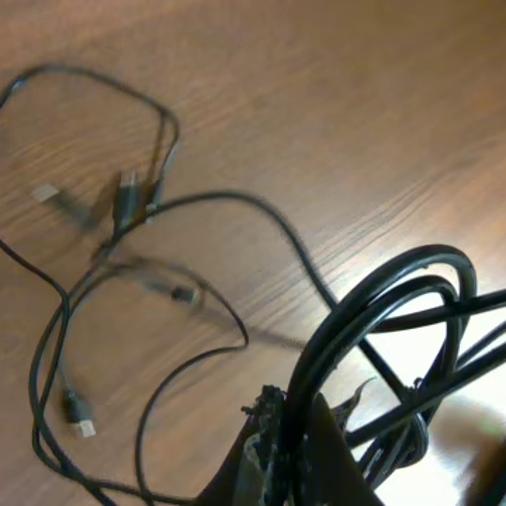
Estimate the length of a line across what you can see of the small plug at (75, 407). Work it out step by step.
Actual span: about 3.7 cm
Endpoints: (71, 388), (83, 438)
Apparent span = sqrt((83 - 71)^2 + (438 - 388)^2) = 51 px
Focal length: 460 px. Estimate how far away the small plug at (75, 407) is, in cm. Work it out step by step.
Depth = focal length * actual span / apparent span = 460 * 3.7 / 51 = 33.4 cm
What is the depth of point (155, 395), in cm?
35.1
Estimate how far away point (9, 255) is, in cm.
30.8
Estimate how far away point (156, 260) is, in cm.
35.7
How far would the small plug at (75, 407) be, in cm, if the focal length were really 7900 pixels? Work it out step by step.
Depth = focal length * actual span / apparent span = 7900 * 3.7 / 51 = 573.1 cm
